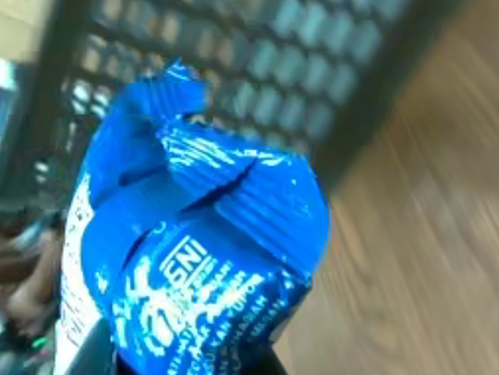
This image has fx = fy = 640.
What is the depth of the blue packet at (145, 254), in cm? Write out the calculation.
Physical size ≈ 2.9 cm
Endpoints: (72, 206), (275, 339)
Apparent size = sqrt((275 - 72)^2 + (339 - 206)^2) = 243 px
Depth = focal length * physical size / apparent size = 640 * 2.9 / 243 = 7.6 cm
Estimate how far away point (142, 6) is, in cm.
43.2
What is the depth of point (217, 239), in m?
0.07
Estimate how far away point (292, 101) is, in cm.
49.4
